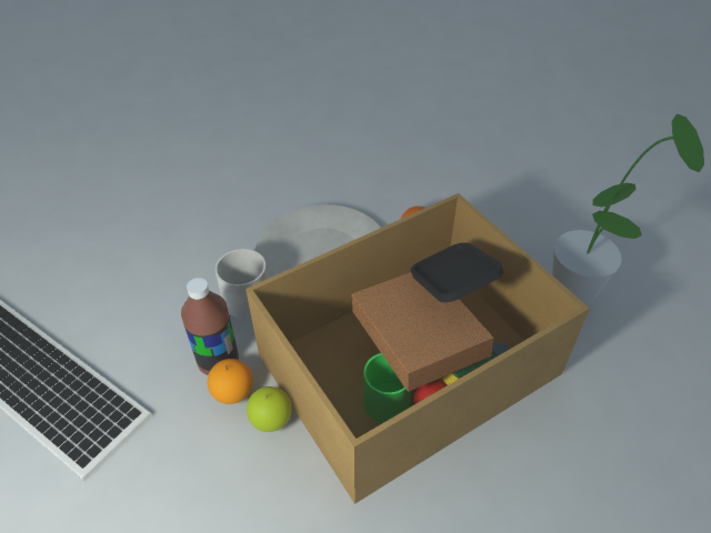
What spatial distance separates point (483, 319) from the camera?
111.6 centimetres

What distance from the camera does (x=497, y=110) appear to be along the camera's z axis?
61.20 inches

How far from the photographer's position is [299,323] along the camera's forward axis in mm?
1063

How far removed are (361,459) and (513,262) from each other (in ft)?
1.34

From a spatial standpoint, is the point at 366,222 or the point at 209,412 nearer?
the point at 209,412

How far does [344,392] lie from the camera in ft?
3.34

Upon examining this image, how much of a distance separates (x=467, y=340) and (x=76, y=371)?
624 millimetres

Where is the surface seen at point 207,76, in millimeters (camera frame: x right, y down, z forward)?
(-387, -497, 1668)

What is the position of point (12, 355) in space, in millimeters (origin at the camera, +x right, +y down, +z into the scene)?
(-563, 147, 1051)

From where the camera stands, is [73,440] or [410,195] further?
[410,195]

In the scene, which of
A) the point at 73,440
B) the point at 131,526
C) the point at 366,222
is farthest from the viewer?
the point at 366,222

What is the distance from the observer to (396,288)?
3.319ft

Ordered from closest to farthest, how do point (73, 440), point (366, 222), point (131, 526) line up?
point (131, 526) → point (73, 440) → point (366, 222)

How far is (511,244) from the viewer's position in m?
1.00

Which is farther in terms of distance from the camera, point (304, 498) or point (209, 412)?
point (209, 412)

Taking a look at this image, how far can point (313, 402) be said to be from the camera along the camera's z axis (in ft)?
2.83

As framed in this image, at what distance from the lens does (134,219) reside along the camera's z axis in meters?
1.30

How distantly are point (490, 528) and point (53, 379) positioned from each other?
70.4 centimetres

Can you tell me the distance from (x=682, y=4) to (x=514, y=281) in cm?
140.9

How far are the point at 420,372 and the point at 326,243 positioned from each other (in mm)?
425

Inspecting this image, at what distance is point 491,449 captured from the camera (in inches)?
37.54

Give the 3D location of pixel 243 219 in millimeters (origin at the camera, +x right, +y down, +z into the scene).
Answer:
(-226, -96, 1296)

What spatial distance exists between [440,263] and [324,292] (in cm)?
19.3
